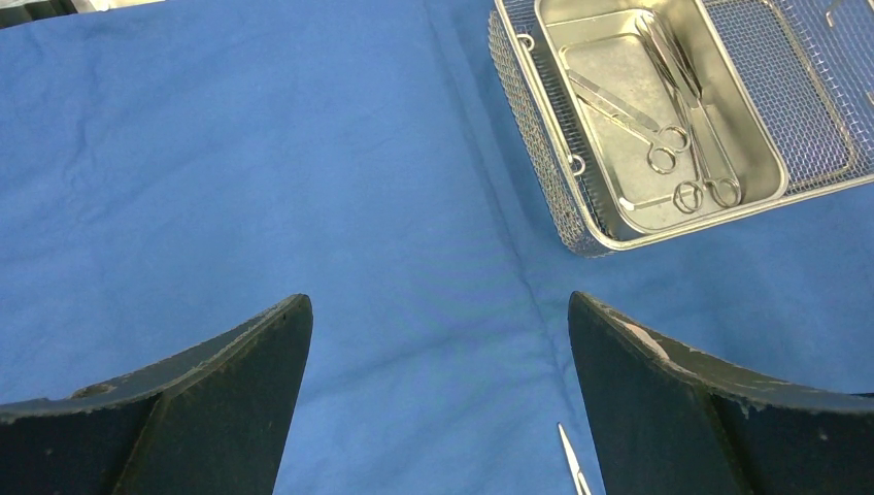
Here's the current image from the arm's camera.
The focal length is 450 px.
Looking at the gripper, is the blue cloth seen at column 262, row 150 off to its left or its right? Answer: left
